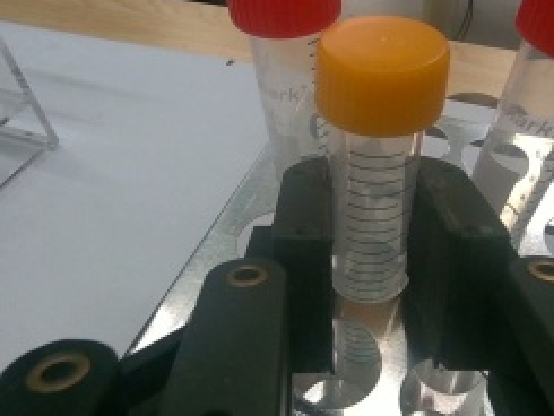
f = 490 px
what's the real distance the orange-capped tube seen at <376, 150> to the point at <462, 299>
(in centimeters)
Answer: 2.7
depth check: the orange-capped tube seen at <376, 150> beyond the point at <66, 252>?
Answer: no
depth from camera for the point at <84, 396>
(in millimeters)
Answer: 57
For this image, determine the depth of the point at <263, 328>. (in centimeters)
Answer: 6.2
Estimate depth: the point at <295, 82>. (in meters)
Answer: 0.098
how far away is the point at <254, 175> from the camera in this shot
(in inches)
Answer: 5.1
